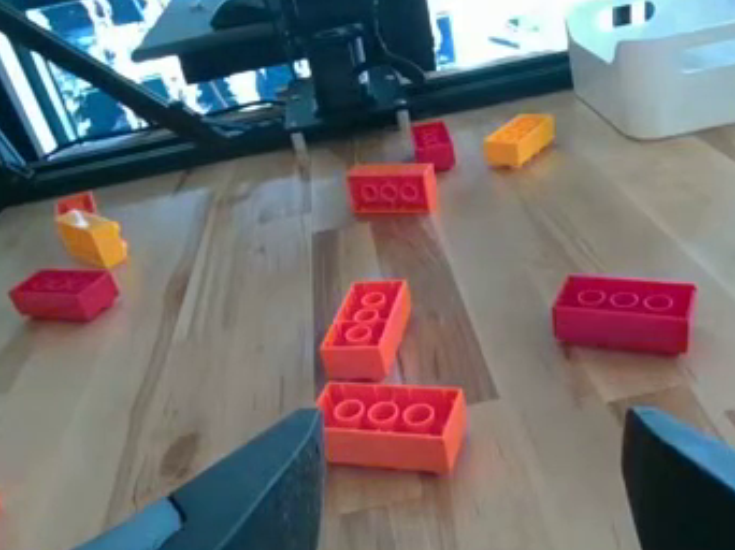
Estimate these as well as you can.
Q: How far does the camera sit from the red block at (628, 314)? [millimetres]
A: Somewhere near 330 millimetres.
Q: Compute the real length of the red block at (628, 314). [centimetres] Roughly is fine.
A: Best guess, 6 centimetres.
